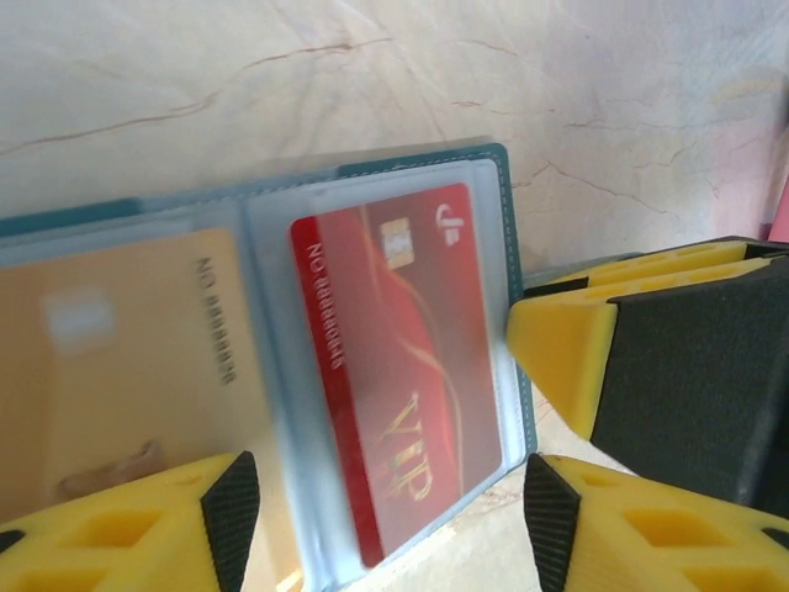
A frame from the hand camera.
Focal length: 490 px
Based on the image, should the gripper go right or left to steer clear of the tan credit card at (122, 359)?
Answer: Right
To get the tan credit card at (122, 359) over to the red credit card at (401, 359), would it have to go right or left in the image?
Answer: Right
